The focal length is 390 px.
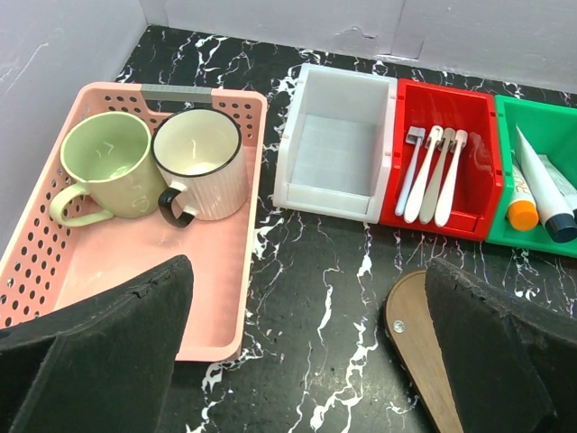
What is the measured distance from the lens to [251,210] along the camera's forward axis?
367 mm

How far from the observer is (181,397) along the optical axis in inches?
14.34

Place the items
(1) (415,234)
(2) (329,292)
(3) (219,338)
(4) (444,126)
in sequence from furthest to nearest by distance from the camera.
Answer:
(4) (444,126)
(1) (415,234)
(2) (329,292)
(3) (219,338)

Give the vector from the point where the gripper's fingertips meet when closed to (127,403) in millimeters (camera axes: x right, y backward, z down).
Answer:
(-48, 50, 28)

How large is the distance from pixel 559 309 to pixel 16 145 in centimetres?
61.6

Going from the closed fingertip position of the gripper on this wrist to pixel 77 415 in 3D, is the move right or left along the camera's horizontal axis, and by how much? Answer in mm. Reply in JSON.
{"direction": "left", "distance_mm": 50}

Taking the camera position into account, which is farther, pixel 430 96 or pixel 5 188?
pixel 430 96

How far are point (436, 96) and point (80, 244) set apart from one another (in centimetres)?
44.9

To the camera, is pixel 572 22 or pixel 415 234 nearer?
pixel 415 234

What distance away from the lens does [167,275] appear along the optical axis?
125 mm

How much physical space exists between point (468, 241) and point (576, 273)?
0.129 m

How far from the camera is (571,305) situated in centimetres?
40.7

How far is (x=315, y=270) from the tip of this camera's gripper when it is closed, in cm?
28.3

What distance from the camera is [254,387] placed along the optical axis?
368 millimetres

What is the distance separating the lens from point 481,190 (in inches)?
16.53

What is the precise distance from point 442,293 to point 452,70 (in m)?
0.582

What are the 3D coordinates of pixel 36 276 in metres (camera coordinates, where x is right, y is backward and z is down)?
(-0.234, -0.375, 0.056)

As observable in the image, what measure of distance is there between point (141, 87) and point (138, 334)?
0.411m

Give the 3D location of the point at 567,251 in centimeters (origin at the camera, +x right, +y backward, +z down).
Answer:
(30.8, -40.5, 3.8)

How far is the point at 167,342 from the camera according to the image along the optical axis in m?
0.125

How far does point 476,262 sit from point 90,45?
556 millimetres

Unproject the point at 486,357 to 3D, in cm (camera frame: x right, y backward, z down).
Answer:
(5.0, -9.4, 3.6)

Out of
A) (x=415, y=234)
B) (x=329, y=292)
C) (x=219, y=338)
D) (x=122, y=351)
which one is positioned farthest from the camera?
(x=415, y=234)

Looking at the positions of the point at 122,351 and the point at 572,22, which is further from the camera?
the point at 572,22

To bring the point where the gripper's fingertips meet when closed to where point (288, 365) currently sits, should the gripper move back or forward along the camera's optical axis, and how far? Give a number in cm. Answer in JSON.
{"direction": "forward", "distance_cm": 22.9}

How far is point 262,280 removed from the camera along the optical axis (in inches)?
16.60

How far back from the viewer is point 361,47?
60.9 centimetres
